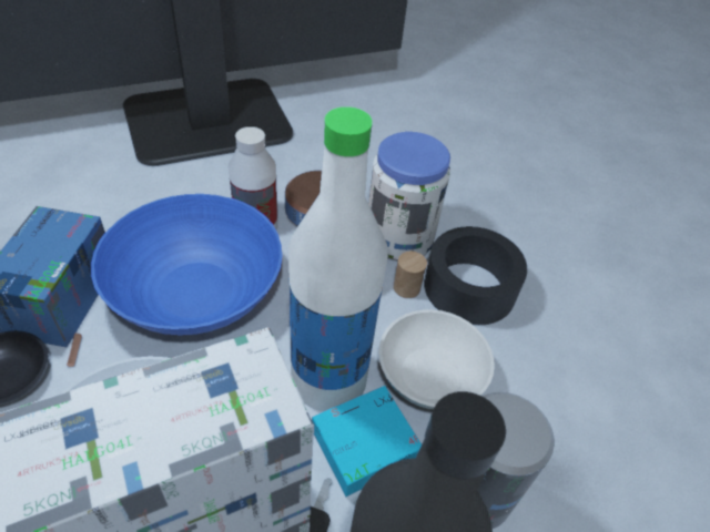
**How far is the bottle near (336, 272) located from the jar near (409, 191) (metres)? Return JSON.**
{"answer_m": 0.226}

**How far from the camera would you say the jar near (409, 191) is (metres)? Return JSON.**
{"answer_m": 0.624}

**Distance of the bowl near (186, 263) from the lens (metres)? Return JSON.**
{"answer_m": 0.675}

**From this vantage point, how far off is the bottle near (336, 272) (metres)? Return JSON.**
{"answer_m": 0.426}

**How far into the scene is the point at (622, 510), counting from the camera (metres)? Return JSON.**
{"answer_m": 0.524}

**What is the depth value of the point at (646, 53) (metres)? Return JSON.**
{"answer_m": 1.115}

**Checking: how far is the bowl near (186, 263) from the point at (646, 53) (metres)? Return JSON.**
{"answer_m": 0.945}

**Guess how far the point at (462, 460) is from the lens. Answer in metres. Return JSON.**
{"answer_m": 0.227}

